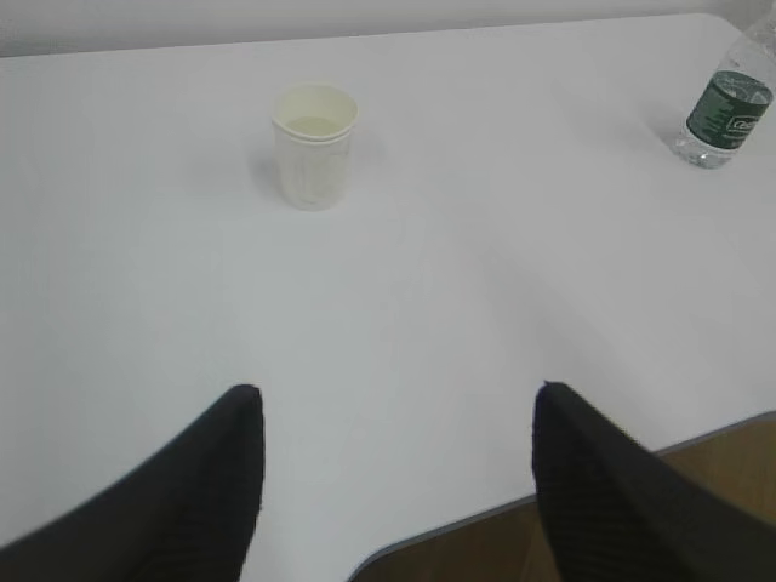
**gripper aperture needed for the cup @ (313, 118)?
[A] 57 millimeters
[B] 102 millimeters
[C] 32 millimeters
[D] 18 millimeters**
A

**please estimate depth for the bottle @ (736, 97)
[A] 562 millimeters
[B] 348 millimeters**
A

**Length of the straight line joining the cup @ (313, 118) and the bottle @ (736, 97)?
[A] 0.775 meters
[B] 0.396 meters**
B

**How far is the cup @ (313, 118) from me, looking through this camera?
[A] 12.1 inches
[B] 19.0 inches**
B

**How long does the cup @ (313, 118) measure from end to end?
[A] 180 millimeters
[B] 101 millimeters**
B

